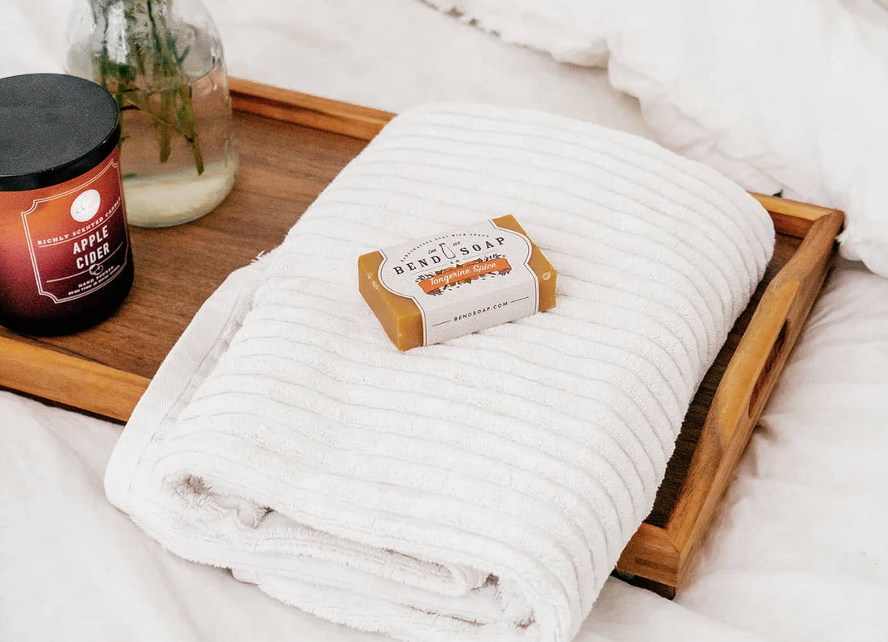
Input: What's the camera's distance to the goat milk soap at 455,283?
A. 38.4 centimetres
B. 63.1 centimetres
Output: B
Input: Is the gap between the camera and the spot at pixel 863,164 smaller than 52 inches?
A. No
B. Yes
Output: B
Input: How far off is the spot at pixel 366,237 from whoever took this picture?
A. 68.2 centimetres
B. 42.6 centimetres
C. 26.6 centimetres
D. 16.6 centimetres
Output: A
